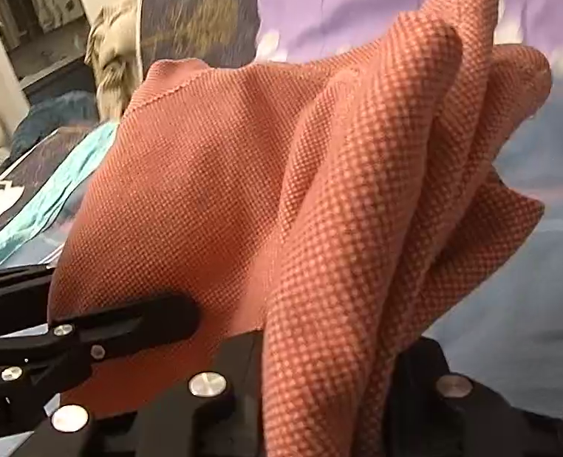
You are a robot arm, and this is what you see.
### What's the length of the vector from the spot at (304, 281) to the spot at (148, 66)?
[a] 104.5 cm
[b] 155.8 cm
[b] 155.8 cm

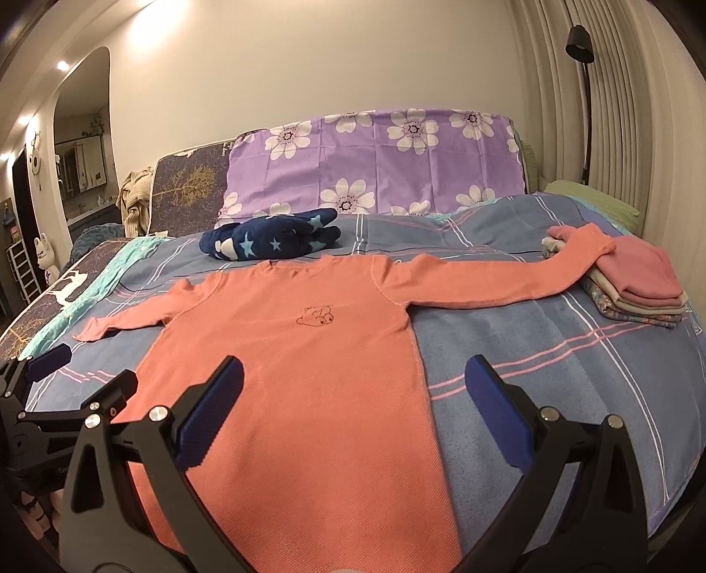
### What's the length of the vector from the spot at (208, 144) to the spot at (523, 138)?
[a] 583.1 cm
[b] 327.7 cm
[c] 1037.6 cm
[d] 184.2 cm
[d] 184.2 cm

